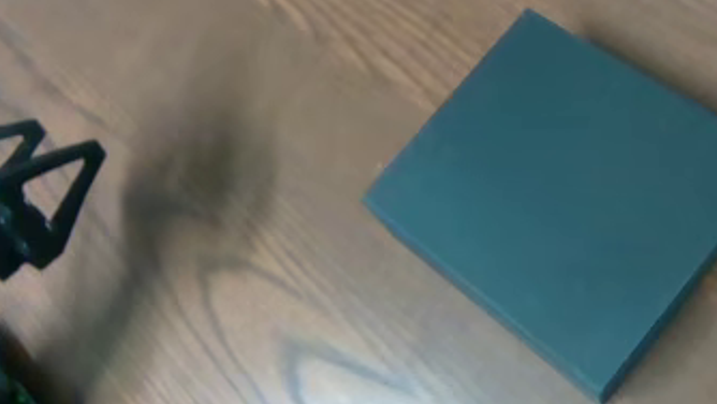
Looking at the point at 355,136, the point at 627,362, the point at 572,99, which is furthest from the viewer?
the point at 355,136

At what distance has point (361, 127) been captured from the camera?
600 millimetres

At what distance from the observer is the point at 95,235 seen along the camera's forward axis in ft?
2.168

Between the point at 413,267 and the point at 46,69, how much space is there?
1.523 feet

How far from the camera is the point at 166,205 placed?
64.4cm

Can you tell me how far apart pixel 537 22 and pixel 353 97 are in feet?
0.621

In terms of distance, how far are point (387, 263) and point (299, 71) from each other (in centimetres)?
20.7

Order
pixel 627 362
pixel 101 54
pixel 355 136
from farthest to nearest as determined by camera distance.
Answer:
pixel 101 54
pixel 355 136
pixel 627 362

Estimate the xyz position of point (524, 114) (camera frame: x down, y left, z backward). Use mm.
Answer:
(-58, -112, -458)

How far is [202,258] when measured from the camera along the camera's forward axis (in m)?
0.610

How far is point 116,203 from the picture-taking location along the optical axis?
0.665 meters

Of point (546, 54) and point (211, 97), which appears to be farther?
point (211, 97)

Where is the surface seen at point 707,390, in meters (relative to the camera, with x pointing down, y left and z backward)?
(0.124, -0.230, -0.433)

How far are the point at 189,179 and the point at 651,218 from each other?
406mm

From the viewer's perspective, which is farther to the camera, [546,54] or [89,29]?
[89,29]

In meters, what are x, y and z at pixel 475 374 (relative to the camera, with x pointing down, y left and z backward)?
(0.124, -0.085, -0.492)

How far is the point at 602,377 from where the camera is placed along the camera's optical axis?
0.384 meters

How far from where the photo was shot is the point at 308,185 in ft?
1.965

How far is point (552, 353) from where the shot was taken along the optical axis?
40.0 centimetres

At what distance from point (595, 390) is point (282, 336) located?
0.259 m

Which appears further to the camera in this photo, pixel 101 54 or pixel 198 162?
pixel 101 54

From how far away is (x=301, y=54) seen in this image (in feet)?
2.140

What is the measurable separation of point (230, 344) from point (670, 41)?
42.6cm
